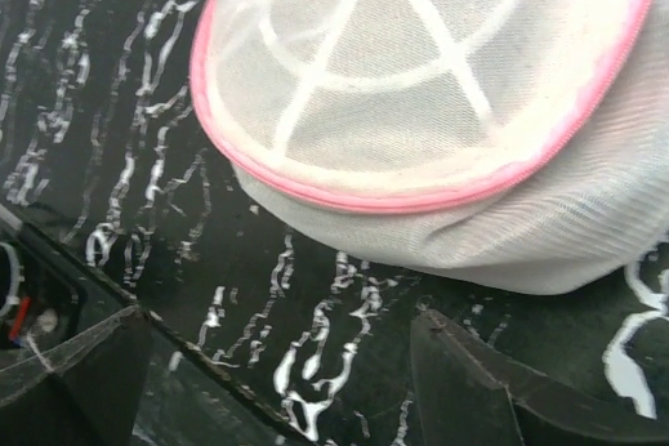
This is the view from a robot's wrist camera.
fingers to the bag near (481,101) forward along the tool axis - 56 mm
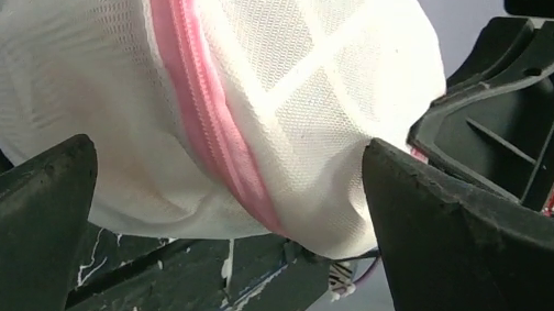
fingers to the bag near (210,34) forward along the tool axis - 6 mm
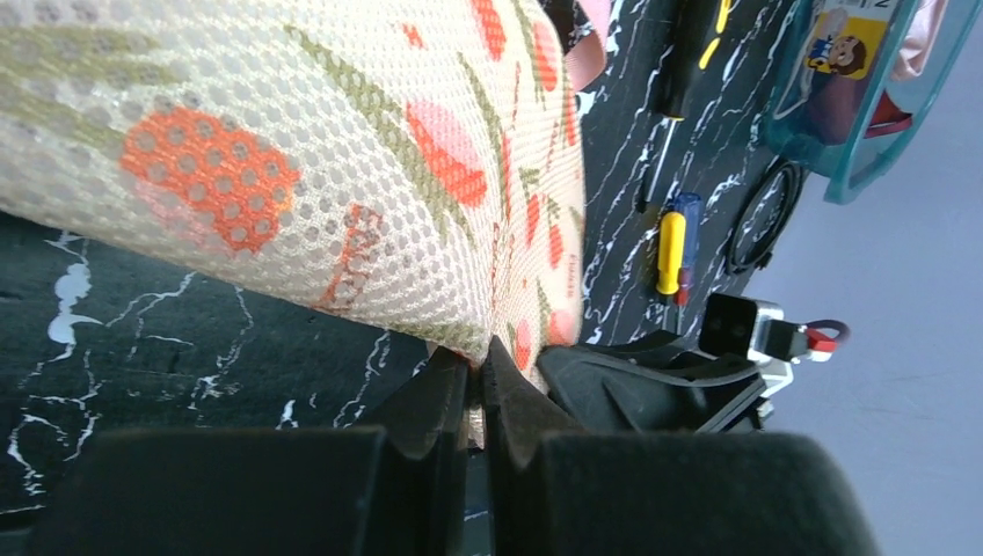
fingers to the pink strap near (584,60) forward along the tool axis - 173 mm
